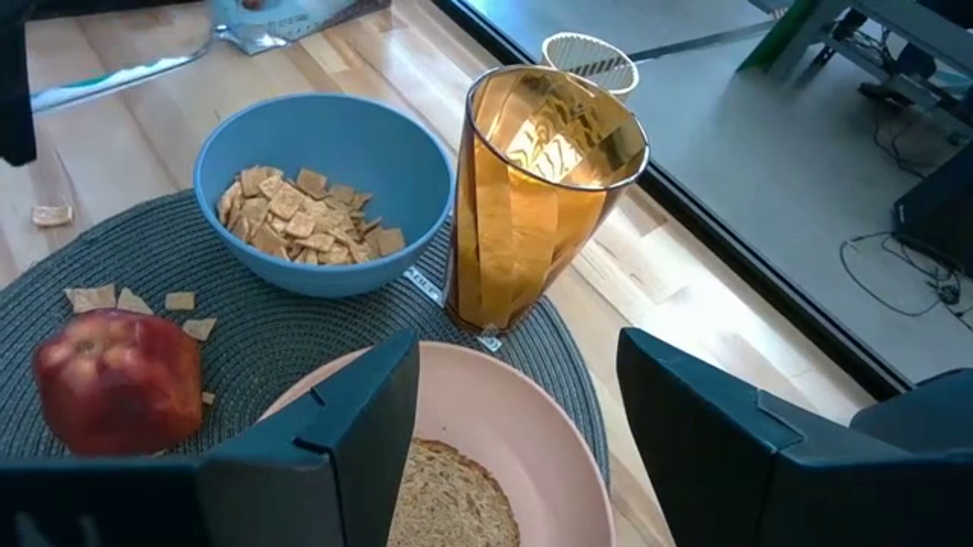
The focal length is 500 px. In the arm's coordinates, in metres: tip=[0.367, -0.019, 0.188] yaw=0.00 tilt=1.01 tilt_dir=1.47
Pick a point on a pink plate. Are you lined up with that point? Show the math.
Pink plate: pixel (488, 412)
Spot straight below the gripper: (445, 523)
Error right in the image ~ 0.023 m
Error up in the image ~ 0.062 m
Image right, in the arm's axes = (cos(yaw), sin(yaw)) = (cos(0.00), sin(0.00)) = (1.000, 0.000)
Image up, in the arm's axes = (-sin(yaw), cos(yaw)) = (0.000, 1.000)
Move = error right * image right + error up * image up = 0.023 * (1.000, 0.000) + 0.062 * (0.000, 1.000) = (0.023, 0.062) m
Goal = tip + move = (0.367, -0.019) + (0.023, 0.062) = (0.390, 0.043) m
Distance to move = sqrt(0.023**2 + 0.062**2) = 0.066 m
Lined up (within 0.02 m)? 0.066 >= 0.02, so no
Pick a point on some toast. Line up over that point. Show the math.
Toast: pixel (453, 514)
Spot straight below the gripper: (445, 523)
Error right in the image ~ 0.004 m
Error up in the image ~ 0.005 m
Image right, in the arm's axes = (cos(yaw), sin(yaw)) = (cos(0.00), sin(0.00)) = (1.000, 0.000)
Image up, in the arm's axes = (-sin(yaw), cos(yaw)) = (0.000, 1.000)
Move = error right * image right + error up * image up = 0.004 * (1.000, 0.000) + 0.005 * (0.000, 1.000) = (0.004, 0.005) m
Goal = tip + move = (0.367, -0.019) + (0.004, 0.005) = (0.371, -0.014) m
Distance to move = sqrt(0.004**2 + 0.005**2) = 0.006 m
Lined up already (within 0.02 m)? 0.006 < 0.02, so yes
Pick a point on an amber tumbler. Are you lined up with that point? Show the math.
Amber tumbler: pixel (552, 145)
Spot straight below the gripper: (445, 523)
Error right in the image ~ 0.038 m
Error up in the image ~ 0.167 m
Image right, in the arm's axes = (cos(yaw), sin(yaw)) = (cos(0.00), sin(0.00)) = (1.000, 0.000)
Image up, in the arm's axes = (-sin(yaw), cos(yaw)) = (0.000, 1.000)
Move = error right * image right + error up * image up = 0.038 * (1.000, 0.000) + 0.167 * (0.000, 1.000) = (0.038, 0.167) m
Goal = tip + move = (0.367, -0.019) + (0.038, 0.167) = (0.405, 0.148) m
Distance to move = sqrt(0.038**2 + 0.167**2) = 0.171 m
Lined up (within 0.02 m)? 0.171 >= 0.02, so no
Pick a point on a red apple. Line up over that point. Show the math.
Red apple: pixel (116, 366)
Spot straight below the gripper: (445, 523)
Error right in the image ~ -0.147 m
Error up in the image ~ 0.039 m
Image right, in the arm's axes = (cos(yaw), sin(yaw)) = (cos(0.00), sin(0.00)) = (1.000, 0.000)
Image up, in the arm's axes = (-sin(yaw), cos(yaw)) = (0.000, 1.000)
Move = error right * image right + error up * image up = -0.147 * (1.000, 0.000) + 0.039 * (0.000, 1.000) = (-0.147, 0.039) m
Goal = tip + move = (0.367, -0.019) + (-0.147, 0.039) = (0.220, 0.020) m
Distance to move = sqrt((-0.147)**2 + 0.039**2) = 0.152 m
Lined up already (within 0.02 m)? 0.152 >= 0.02, so no
